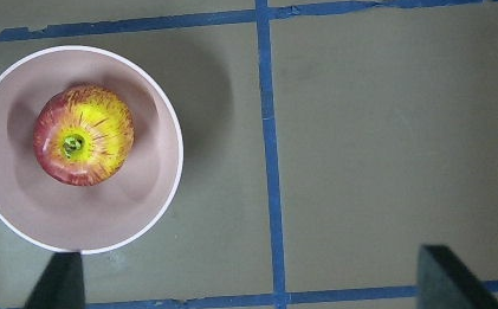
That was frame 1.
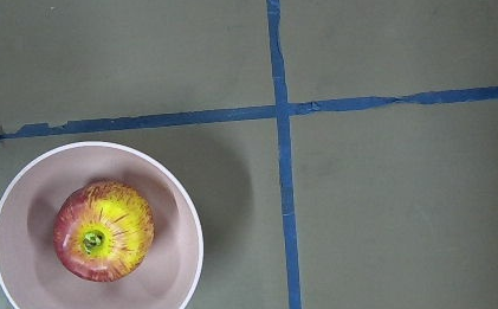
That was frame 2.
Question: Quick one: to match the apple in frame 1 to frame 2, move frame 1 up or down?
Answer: down

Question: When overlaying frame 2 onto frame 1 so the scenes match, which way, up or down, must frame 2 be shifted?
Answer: up

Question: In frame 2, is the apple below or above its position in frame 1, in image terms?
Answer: below

